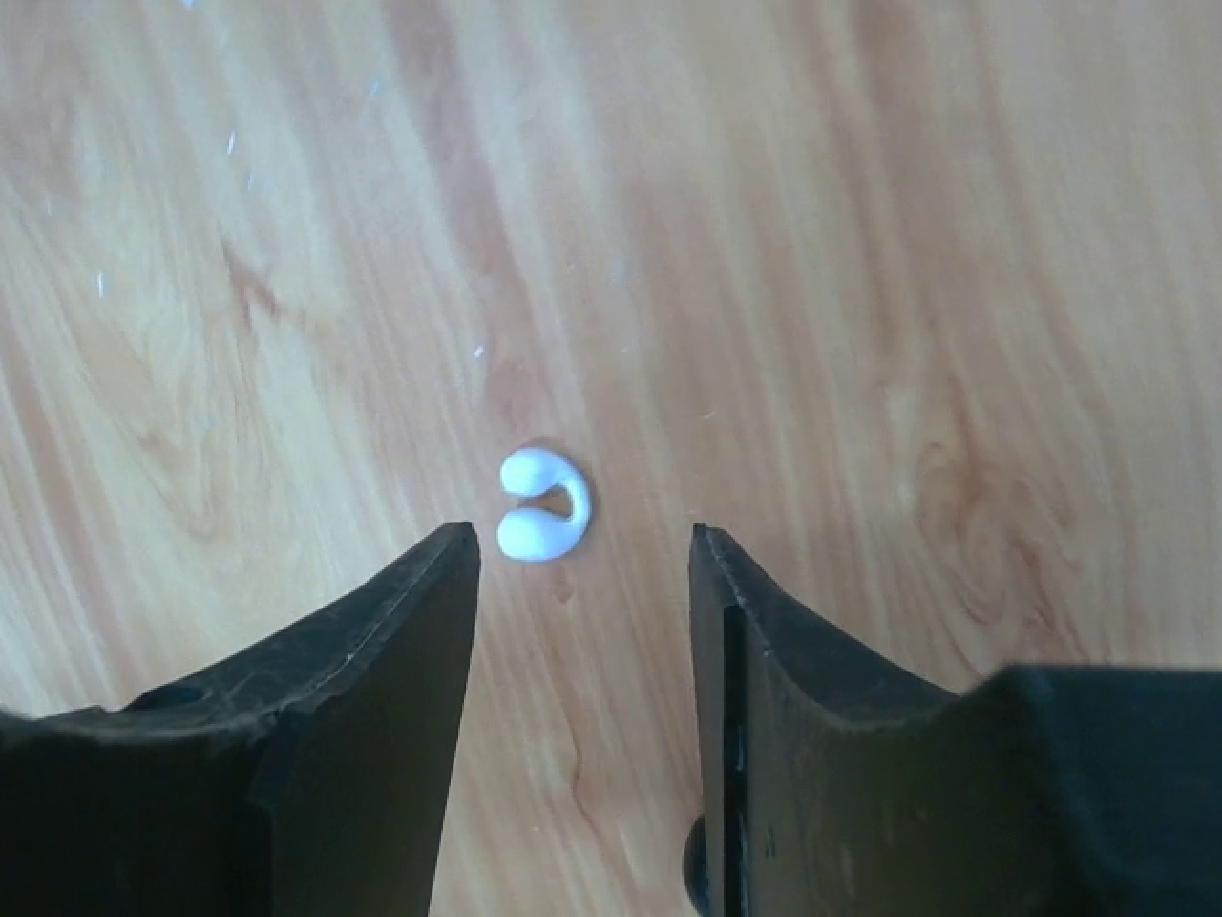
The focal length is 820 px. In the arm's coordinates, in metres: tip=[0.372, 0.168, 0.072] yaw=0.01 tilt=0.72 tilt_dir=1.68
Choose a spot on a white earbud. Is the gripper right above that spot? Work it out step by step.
White earbud: at (537, 535)
Where the gripper would land: (605, 487)
Error right in the image ≈ -0.017 m
Error up in the image ≈ -0.012 m
Image right, in the arm's axes = (cos(yaw), sin(yaw)) = (cos(0.01), sin(0.01)) = (1.000, 0.010)
Image up, in the arm's axes = (-sin(yaw), cos(yaw)) = (-0.010, 1.000)
Move = error right × image right + error up × image up = -0.017 × (1.000, 0.010) + (-0.012) × (-0.010, 1.000) = (-0.017, -0.012) m
New position = tip + move = (0.372, 0.168) + (-0.017, -0.012) = (0.355, 0.156) m
Distance to move = √((-0.017)² + (-0.012)²) = 0.021 m
Lined up (within 0.02 m)? 0.021 ≥ 0.02, so no
